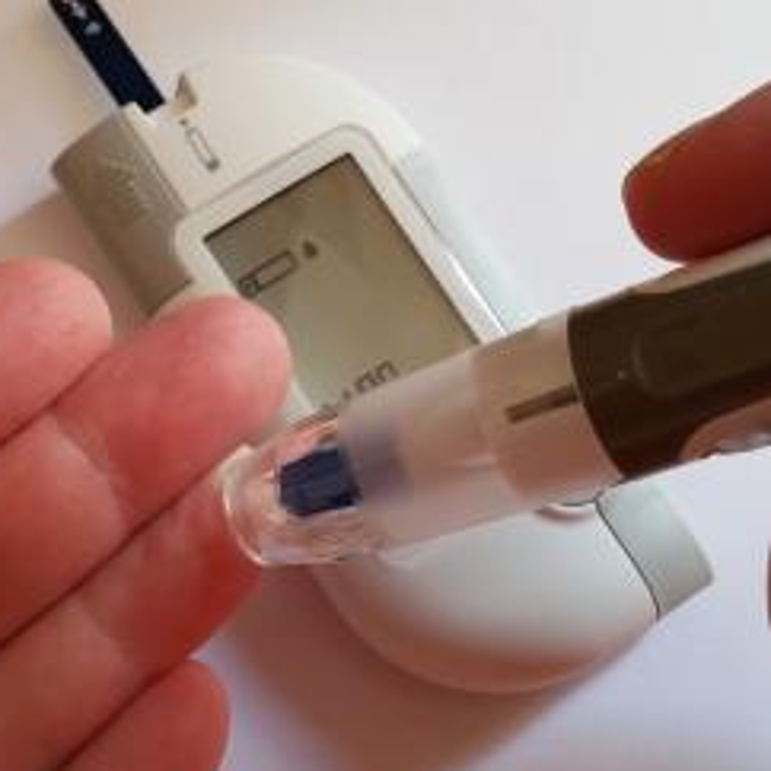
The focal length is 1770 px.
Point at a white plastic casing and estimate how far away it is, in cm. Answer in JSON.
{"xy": [444, 581], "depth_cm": 21.4}
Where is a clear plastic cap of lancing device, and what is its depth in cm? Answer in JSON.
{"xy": [374, 473], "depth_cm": 18.1}
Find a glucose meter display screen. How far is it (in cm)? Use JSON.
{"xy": [339, 285], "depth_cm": 22.7}
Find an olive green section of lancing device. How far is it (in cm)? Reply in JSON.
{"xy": [715, 348], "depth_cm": 15.8}
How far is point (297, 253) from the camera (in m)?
0.227
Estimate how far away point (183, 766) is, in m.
0.210
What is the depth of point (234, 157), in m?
0.228
